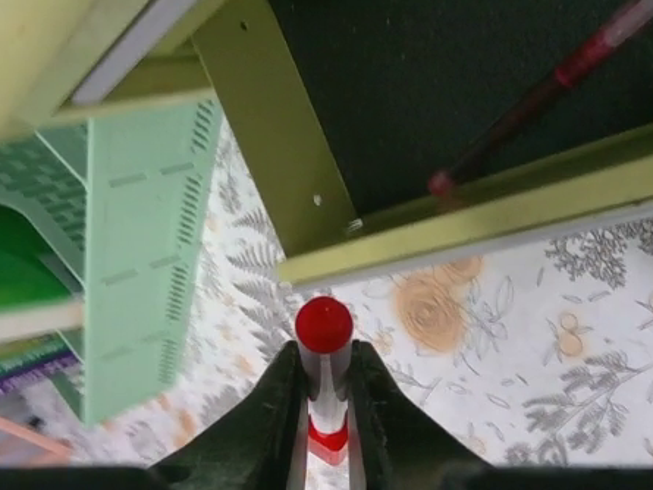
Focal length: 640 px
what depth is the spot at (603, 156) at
21.1 cm
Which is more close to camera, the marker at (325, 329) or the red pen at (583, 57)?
The marker
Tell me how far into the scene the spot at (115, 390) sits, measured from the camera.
50.8 cm
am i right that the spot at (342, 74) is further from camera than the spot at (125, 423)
No
